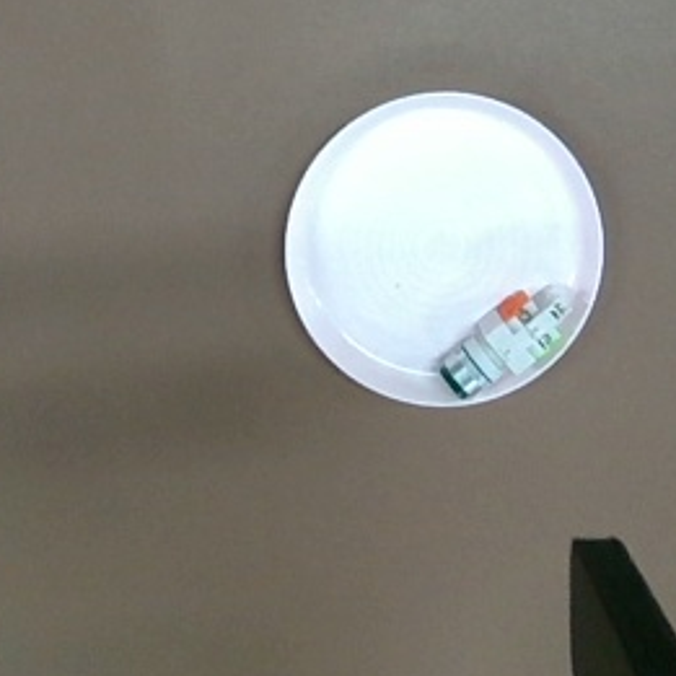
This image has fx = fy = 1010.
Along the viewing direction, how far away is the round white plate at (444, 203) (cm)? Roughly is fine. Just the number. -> 59
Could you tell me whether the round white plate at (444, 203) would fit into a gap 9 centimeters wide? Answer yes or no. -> No
